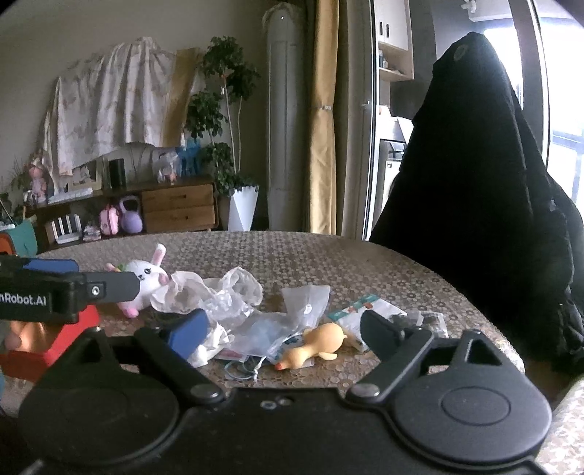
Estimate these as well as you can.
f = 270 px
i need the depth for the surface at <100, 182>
1.67 m
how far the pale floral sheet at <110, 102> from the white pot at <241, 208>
1.29 m
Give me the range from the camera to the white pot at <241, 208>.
1.87 m
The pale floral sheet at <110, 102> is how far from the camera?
1.42 m
